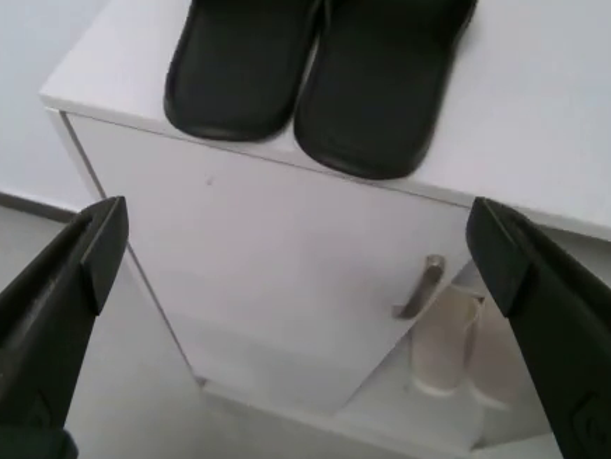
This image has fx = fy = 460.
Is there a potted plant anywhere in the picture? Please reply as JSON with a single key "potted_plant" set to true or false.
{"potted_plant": false}
Depth estimate for the metal handle located at (423,287), please.
Approx. 339 millimeters
Based on this photo, what's the distance between the point at (348,21) and the point at (182,267)?
Approx. 252 millimeters
What's the as-the-crow-flies distance from the metal handle located at (423,287) to the black slippers located at (374,89)?
Approx. 148 millimeters
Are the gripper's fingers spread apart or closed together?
Spread apart
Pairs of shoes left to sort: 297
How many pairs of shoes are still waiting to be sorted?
There are 297 pairs of shoes left to sort.
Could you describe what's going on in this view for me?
A white cabinet is seen from above, with a pair of dark slippers resting on its top and a lighter pair on a shelf inside. Its white door has a metal handle. Dark gripper fingers come in from the left and right edges of the picture.
